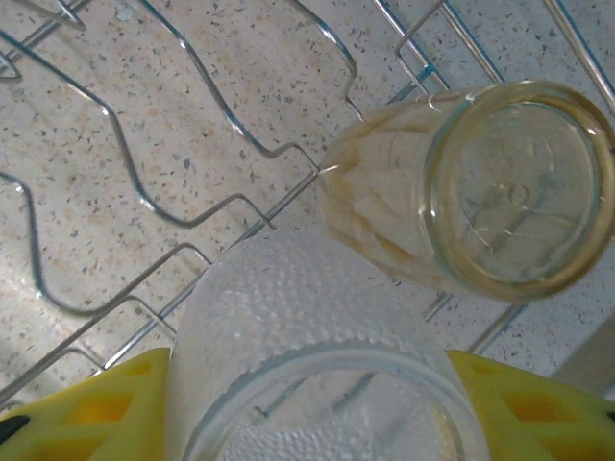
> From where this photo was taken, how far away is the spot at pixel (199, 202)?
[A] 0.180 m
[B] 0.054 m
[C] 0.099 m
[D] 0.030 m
A
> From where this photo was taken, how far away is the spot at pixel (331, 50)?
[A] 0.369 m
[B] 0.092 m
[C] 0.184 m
C
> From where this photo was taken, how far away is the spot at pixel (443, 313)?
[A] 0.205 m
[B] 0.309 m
A
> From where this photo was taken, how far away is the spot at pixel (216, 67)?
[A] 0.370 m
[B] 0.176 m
B
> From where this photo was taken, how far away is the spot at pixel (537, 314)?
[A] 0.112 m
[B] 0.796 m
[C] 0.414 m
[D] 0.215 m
D
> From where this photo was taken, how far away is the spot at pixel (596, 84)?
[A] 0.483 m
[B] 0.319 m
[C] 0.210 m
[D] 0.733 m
C
